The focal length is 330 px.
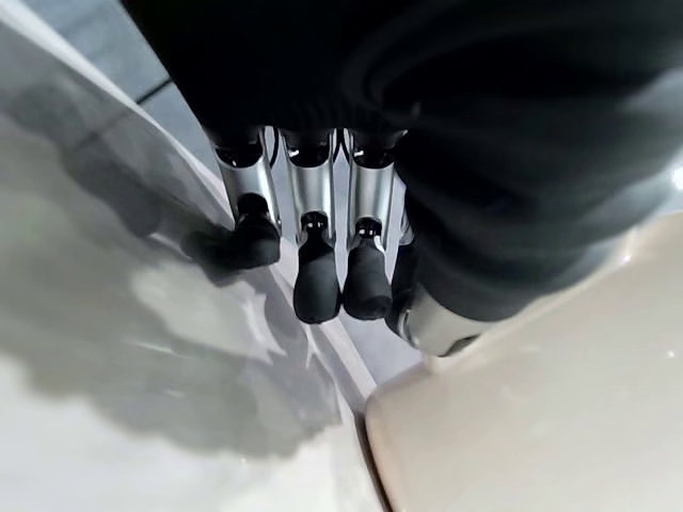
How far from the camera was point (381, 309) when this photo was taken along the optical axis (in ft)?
0.379

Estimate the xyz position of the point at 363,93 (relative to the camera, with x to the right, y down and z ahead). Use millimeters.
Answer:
(3, -35, 64)

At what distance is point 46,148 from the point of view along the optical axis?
6.0 cm

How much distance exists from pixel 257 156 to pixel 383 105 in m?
0.066

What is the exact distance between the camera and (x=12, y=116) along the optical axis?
2.24 inches

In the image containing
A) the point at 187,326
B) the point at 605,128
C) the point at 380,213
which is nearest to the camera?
the point at 605,128

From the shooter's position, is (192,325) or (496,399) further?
(496,399)

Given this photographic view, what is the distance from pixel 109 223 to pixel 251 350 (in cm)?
4.5

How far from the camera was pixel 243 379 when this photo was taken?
80 mm

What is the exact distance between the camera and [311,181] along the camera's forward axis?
0.426 feet

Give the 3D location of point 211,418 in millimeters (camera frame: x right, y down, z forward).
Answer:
(-25, 26, 61)

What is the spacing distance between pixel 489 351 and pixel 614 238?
0.101 meters

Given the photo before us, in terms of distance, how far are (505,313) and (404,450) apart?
0.096 metres

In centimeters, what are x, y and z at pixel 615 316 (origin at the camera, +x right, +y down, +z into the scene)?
(11.8, 1.7, 14.9)

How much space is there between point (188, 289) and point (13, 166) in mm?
38

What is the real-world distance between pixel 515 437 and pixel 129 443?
149 millimetres

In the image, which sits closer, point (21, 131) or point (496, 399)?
point (21, 131)

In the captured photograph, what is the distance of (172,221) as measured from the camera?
0.094 m

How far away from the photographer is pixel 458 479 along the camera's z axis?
0.467 feet

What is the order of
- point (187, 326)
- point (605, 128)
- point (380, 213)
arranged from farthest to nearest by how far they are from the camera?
1. point (380, 213)
2. point (187, 326)
3. point (605, 128)

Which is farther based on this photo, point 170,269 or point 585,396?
point 585,396

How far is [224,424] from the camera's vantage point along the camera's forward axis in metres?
0.064

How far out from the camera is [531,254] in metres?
0.062
